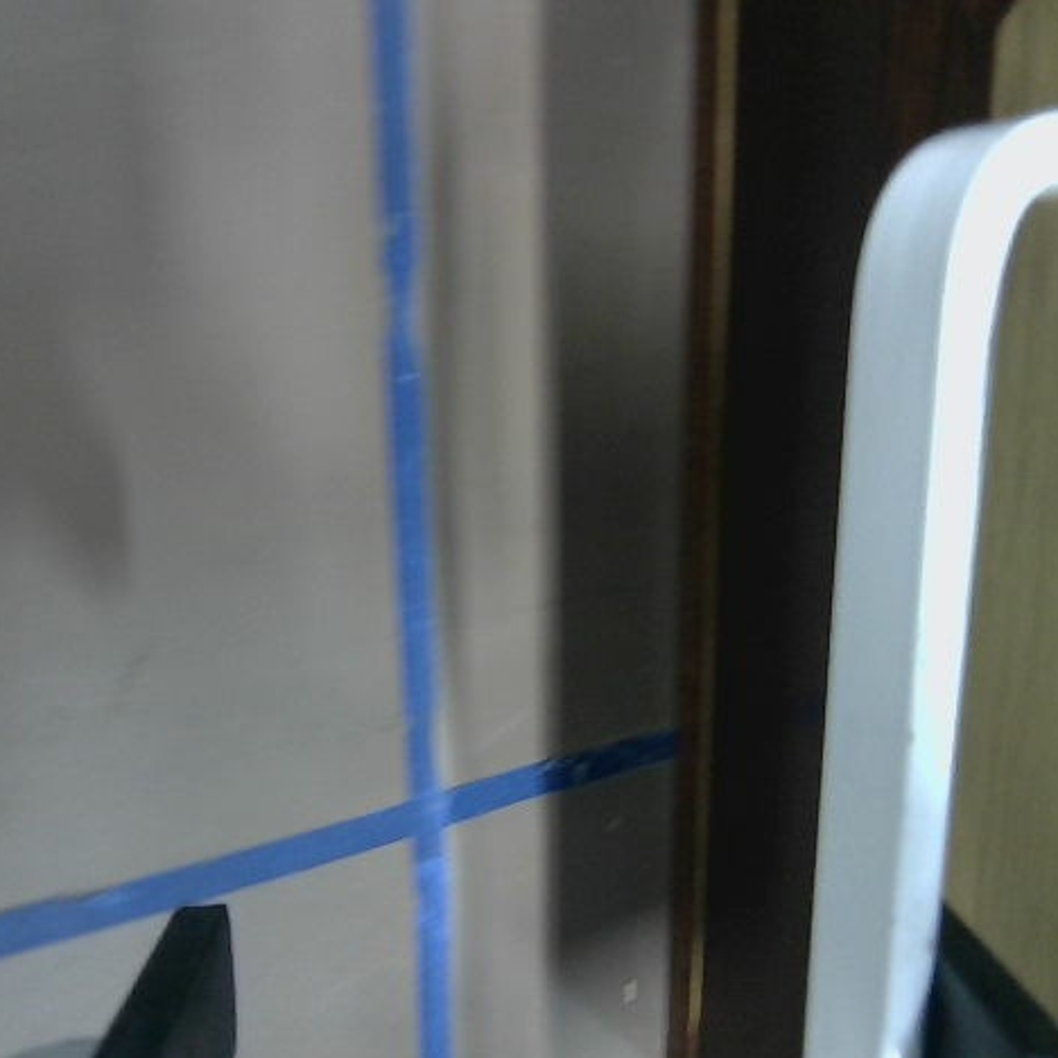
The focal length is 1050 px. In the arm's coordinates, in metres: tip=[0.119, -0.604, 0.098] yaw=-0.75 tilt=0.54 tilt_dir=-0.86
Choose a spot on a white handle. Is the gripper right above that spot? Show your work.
White handle: pixel (909, 564)
Where the gripper would land: (288, 726)
Error right in the picture ≈ 0.025 m
Error up in the picture ≈ 0.060 m
Picture right, in the arm's axes = (cos(yaw), sin(yaw)) = (cos(-0.75), sin(-0.75)) = (0.732, -0.682)
Picture up, in the arm's axes = (-sin(yaw), cos(yaw)) = (0.682, 0.732)
Move = error right × picture right + error up × picture up = 0.025 × (0.732, -0.682) + 0.060 × (0.682, 0.732) = (0.059, 0.027) m
Goal = tip + move = (0.119, -0.604) + (0.059, 0.027) = (0.178, -0.577) m
Distance to move = √(0.059² + 0.027²) = 0.065 m
Lined up (within 0.02 m)? 0.065 ≥ 0.02, so no
